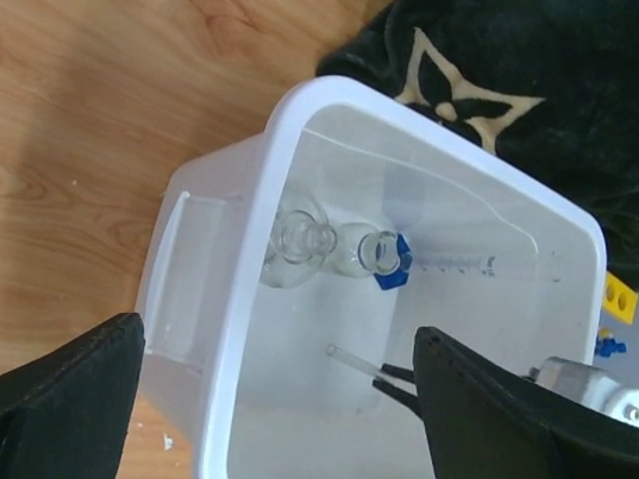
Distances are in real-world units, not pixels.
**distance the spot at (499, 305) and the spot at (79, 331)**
I'd say 35.3 centimeters.

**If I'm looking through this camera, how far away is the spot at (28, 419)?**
It's about 7.9 centimeters away.

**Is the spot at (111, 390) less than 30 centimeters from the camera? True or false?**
true

